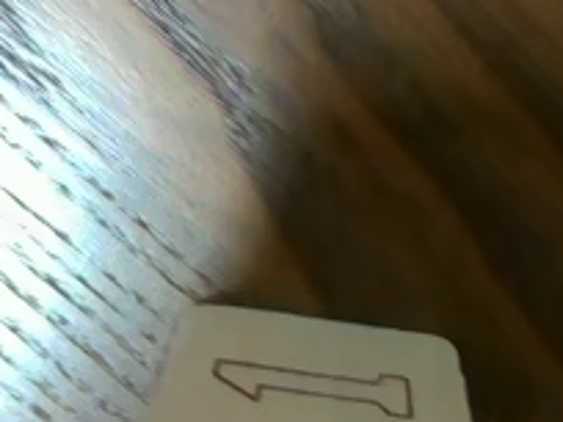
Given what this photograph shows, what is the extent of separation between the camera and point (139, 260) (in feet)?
0.320

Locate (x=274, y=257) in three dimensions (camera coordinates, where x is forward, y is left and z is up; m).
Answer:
(0.096, 0.001, -0.005)

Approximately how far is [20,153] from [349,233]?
0.035 meters

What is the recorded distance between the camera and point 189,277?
98 millimetres

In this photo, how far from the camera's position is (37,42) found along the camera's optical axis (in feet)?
0.296

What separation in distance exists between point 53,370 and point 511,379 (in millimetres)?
52

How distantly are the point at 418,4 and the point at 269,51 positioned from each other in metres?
0.015

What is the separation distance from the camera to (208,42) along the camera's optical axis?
89 mm

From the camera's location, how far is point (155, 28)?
3.50 inches

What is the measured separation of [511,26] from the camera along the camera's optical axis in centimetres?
8.6

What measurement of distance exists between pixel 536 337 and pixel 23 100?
6.0 cm

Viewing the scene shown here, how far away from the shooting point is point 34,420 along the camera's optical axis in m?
0.105

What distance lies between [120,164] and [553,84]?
0.045 meters

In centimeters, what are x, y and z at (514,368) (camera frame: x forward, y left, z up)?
(9.9, -2.6, -1.7)

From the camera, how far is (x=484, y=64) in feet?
0.288

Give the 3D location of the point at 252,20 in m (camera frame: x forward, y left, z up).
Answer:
(0.088, 0.003, 0.019)

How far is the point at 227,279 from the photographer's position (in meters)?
0.097

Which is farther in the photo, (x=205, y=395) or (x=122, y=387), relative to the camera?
(x=122, y=387)

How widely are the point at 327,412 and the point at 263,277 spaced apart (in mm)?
20
